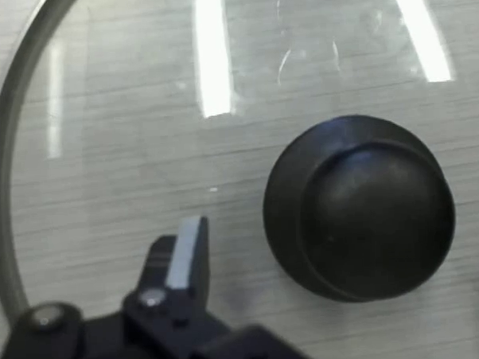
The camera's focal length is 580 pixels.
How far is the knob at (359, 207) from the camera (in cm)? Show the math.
Real size ≈ 5.8 cm
Endpoints: (263, 221), (451, 195)
Apparent size = sqrt((451 - 263)^2 + (221 - 195)^2) = 190 px
Distance from the camera = focal length * real size / apparent size = 580 * 5.8 / 190 = 17.7 cm
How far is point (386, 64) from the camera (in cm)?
22.1
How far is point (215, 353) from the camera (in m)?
0.092
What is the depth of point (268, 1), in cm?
21.6
